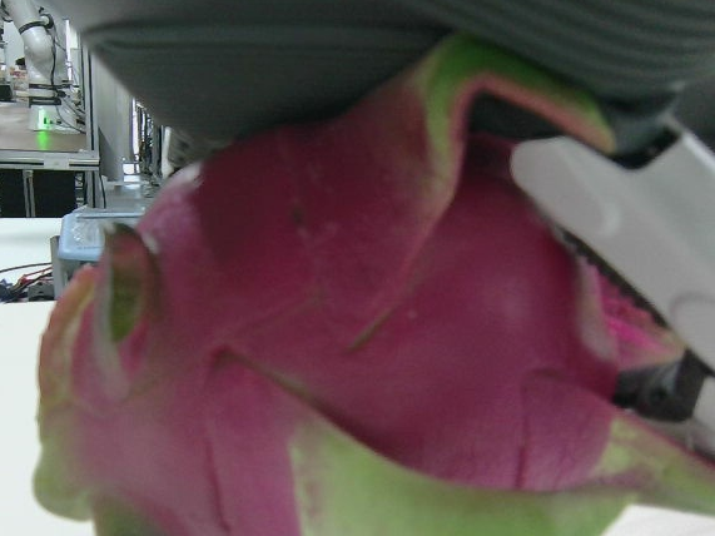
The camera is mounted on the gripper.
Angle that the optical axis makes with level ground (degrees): 18
